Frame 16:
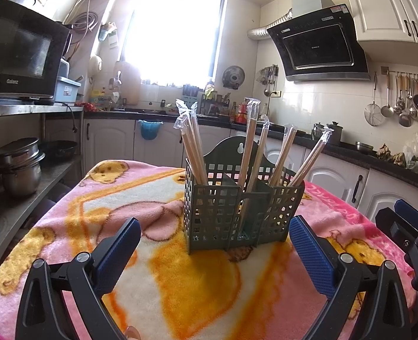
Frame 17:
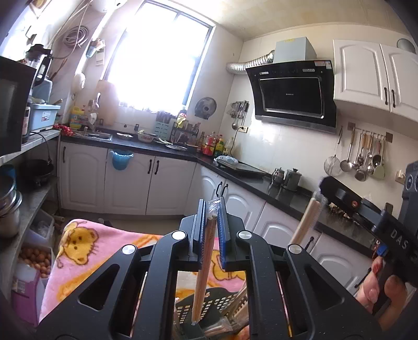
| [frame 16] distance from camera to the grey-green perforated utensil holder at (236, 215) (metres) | 0.24 |
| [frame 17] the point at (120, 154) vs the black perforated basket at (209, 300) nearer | black perforated basket at (209, 300) |
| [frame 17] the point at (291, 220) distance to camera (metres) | 0.74 |
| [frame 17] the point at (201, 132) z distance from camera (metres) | 2.02 |
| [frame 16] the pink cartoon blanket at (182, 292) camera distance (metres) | 0.17 |
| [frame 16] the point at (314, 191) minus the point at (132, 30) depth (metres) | -0.92 |
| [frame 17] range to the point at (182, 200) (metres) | 1.59 |
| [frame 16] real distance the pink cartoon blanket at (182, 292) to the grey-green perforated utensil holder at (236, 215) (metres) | 0.13 |
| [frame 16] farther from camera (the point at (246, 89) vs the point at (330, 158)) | point at (246, 89) |
